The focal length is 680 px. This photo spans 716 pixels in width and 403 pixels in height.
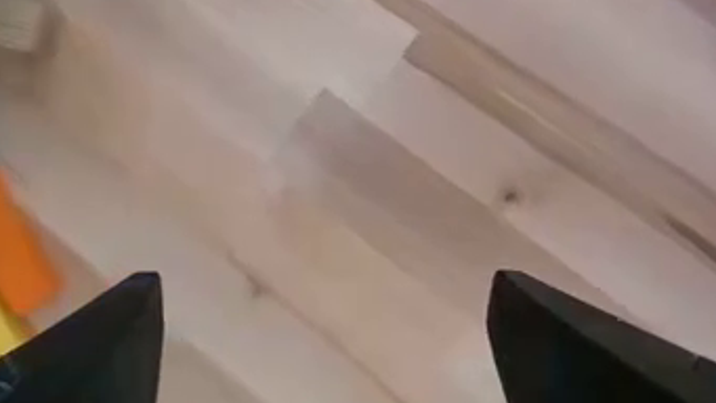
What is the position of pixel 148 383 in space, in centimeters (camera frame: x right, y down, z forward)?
(-2.9, 2.5, 9.3)

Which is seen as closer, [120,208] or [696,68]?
[696,68]

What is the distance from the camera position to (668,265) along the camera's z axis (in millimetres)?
299

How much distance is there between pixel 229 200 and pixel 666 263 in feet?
0.620

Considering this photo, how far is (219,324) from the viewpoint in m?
0.317

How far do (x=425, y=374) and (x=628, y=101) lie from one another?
145mm

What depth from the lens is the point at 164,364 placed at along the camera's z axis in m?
0.322

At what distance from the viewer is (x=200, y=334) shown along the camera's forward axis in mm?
319

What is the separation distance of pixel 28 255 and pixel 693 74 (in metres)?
0.303

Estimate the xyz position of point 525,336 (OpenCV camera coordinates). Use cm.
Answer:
(2.3, 1.9, 9.8)

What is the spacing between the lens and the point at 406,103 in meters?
0.301

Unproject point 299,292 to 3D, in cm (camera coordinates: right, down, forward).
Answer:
(-2.8, 4.2, 31.3)

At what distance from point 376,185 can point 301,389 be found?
0.101 meters

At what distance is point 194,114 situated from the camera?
12.16 inches

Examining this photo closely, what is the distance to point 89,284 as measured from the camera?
321 mm

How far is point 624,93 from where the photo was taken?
0.294 metres

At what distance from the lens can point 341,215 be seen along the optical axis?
0.308 m

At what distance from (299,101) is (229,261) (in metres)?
0.080

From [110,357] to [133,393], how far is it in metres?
0.012
